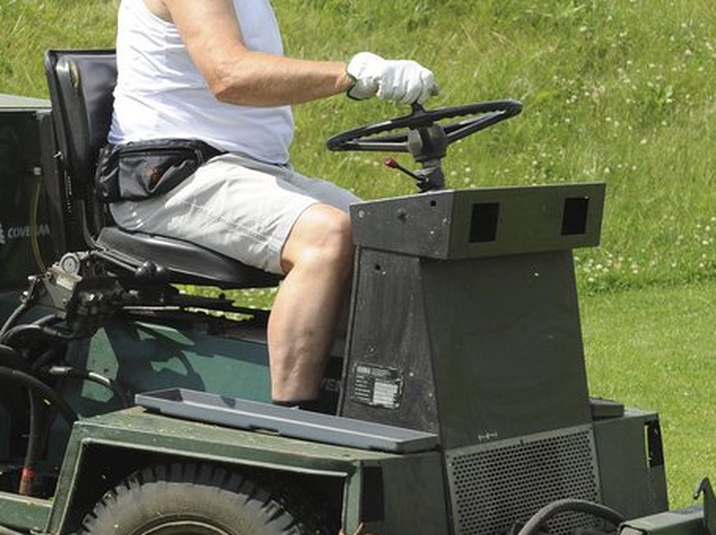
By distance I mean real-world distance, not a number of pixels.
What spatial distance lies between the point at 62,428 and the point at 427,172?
1256 mm

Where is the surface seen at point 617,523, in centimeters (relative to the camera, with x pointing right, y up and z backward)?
(61, -60, -506)

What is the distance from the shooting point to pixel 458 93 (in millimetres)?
14091

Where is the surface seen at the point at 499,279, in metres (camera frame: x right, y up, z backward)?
(0.34, -0.03, -5.12)

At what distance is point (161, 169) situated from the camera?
540 centimetres

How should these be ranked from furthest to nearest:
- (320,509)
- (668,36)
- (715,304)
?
(668,36)
(715,304)
(320,509)

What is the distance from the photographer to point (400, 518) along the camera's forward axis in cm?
476

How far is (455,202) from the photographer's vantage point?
483cm

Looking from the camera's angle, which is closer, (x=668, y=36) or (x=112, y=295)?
(x=112, y=295)

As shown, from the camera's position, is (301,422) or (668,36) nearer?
(301,422)

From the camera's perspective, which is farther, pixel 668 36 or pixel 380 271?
pixel 668 36

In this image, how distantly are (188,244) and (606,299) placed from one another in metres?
6.40

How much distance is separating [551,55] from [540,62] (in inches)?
7.0

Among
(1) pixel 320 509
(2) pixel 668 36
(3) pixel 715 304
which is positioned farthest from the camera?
(2) pixel 668 36

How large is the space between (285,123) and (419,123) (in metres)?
0.59

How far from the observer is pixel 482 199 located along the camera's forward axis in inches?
194

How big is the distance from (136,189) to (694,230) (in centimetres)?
780

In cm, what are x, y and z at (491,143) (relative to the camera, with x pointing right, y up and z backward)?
(84, 78, -1351)

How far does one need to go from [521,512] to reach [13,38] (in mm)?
9306

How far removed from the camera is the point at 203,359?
5.41 m

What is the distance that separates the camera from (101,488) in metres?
5.19

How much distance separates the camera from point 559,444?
526cm

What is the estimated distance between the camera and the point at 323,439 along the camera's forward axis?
482cm
